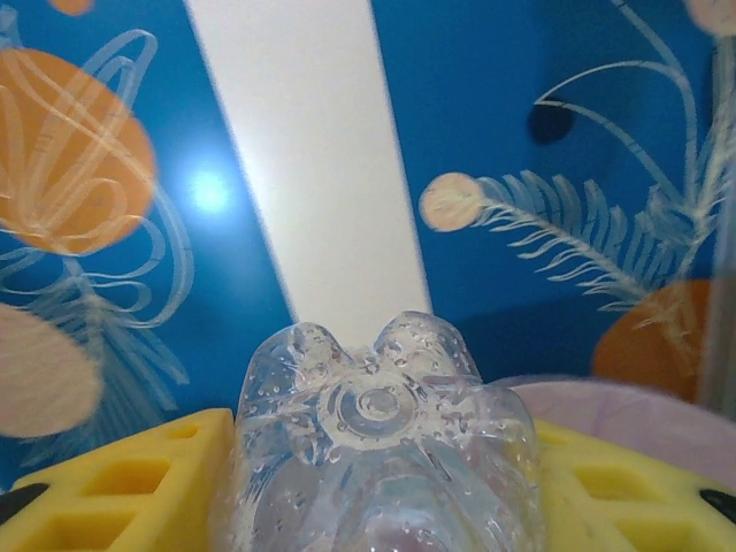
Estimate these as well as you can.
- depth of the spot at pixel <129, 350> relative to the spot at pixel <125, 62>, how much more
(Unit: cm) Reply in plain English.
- The difference in camera distance, the spot at pixel <129, 350> minus the spot at pixel <125, 62>, is 11.1 centimetres.
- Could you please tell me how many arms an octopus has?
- An octopus has eight arms.
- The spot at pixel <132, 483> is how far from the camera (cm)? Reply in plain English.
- The range from the camera to the spot at pixel <132, 483> is 7.3 centimetres.
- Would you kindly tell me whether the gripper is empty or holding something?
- The gripper is holding something between its fingers.
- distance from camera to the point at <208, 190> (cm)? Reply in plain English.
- In this image, the depth of the point at <208, 190> is roughly 36.6 centimetres.
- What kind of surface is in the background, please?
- A shiny blue patterned surface
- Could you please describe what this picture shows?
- A gripper with yellow fingers holds a clear plastic object that looks like a bottle, in front of a blue surface patterned with plants and orange circles, with a white strip across it.
